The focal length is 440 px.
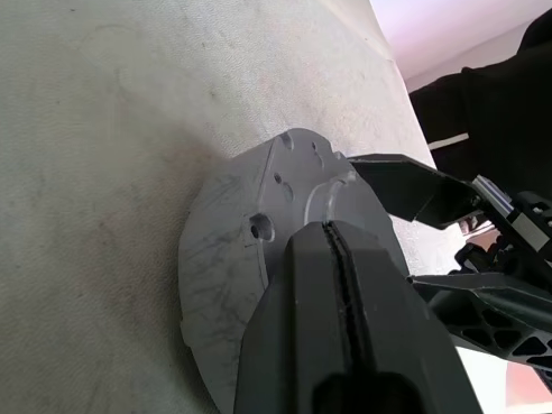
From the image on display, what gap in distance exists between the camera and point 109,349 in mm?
92

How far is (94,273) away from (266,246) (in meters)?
0.037

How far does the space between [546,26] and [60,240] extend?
1010 millimetres

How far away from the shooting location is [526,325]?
0.136 meters

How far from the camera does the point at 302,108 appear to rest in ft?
0.738

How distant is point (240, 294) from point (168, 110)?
0.219ft

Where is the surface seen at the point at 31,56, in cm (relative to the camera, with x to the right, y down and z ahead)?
(-5.6, -3.4, 9.9)

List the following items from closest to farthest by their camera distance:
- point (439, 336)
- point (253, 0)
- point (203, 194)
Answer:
point (439, 336), point (203, 194), point (253, 0)

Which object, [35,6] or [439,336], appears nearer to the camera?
[439,336]

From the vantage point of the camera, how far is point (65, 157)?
0.323 feet

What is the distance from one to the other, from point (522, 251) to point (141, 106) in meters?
0.150

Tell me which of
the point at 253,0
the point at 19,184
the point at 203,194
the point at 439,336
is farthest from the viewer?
the point at 253,0

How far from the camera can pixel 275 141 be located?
122mm

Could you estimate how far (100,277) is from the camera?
0.315 feet

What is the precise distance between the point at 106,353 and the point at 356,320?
0.183 ft

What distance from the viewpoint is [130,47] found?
0.422 ft

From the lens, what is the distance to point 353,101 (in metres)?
0.311

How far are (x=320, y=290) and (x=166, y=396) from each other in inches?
2.10

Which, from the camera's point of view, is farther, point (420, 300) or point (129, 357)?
point (129, 357)

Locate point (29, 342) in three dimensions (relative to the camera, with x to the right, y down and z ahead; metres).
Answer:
(-0.045, 0.025, 0.080)

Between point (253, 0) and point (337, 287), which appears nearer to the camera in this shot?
point (337, 287)

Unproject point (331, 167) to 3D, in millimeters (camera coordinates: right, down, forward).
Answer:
(17, -12, 141)

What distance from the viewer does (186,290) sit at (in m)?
0.104
